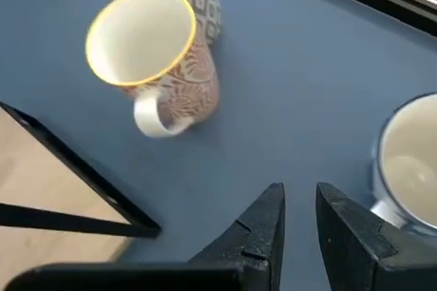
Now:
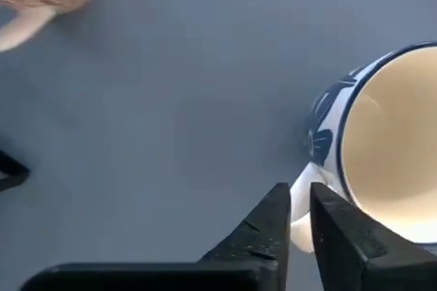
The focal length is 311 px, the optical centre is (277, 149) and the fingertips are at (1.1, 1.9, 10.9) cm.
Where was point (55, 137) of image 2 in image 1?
[182, 203]
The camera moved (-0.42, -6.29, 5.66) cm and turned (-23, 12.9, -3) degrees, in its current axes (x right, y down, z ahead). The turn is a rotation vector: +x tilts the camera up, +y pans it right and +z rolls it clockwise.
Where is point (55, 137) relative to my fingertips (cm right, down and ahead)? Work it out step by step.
Match in image 1: (182, 203)
Lens distortion: small
Without the rotation = (182, 203) rotated by (23, -12.9, 3) degrees = (96, 67)
Shift in y = 67 - 137 = -70 px
Pixels from centre = 67 - 149 = -82 px
Depth = (focal length · move down - pixels from centre · move ahead) / shift = (311 · (-6.29) - (-82) · 5.66) / (-70) = (-1956.19 - (-464.12)) / (-70) = -1492.07 / (-70) = 21.3 cm
Right of the camera ≈ -15.4 cm
Down from the camera ≈ -0.8 cm
From the fingertips = (right, down, depth) - fingertips = (-15.4, -0.8, 21.3) - (1.1, 1.9, 10.9) = (-16.5, -2.7, 10.4) cm
Between the fingers? no
